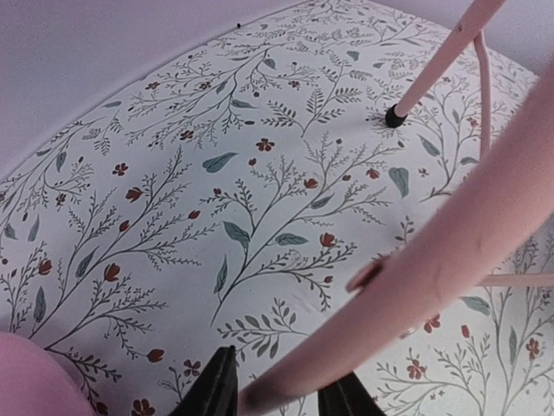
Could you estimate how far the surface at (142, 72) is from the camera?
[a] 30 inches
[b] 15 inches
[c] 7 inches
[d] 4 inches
b
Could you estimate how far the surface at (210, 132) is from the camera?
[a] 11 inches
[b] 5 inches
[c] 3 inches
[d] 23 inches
a
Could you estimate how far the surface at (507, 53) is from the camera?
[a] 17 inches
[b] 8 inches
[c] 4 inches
a
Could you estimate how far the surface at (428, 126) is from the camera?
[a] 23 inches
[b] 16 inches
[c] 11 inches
c
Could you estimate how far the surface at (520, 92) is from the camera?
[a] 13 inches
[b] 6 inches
a
